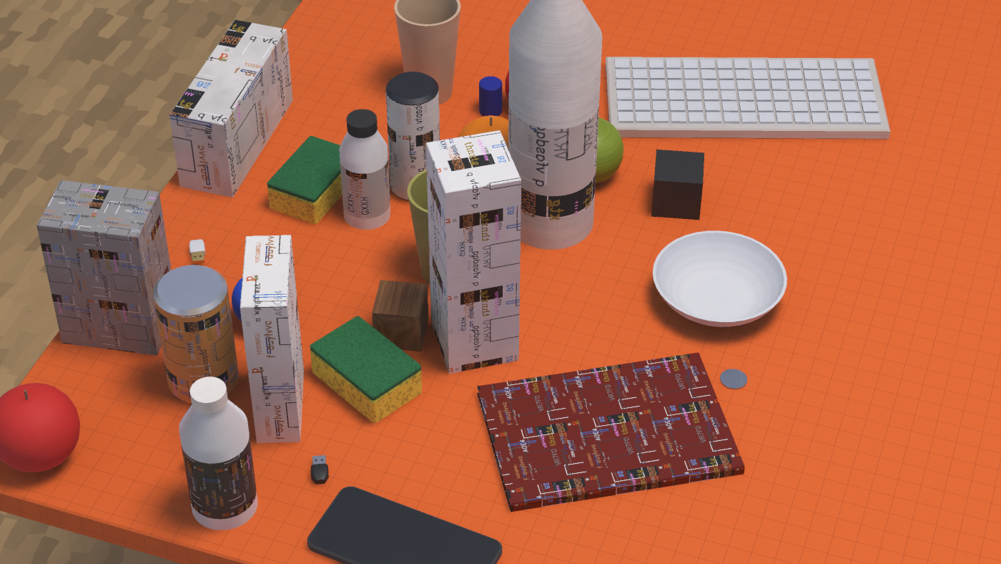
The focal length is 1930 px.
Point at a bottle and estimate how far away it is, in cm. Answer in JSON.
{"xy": [365, 172], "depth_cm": 191.9}
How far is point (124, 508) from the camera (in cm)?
170.1
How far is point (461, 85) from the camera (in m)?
2.147
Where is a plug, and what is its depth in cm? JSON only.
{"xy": [319, 469], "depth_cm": 172.2}
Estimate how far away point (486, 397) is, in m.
1.786
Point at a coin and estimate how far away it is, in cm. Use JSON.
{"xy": [733, 378], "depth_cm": 181.6}
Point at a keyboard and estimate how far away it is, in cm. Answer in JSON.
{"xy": [746, 98], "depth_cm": 210.4}
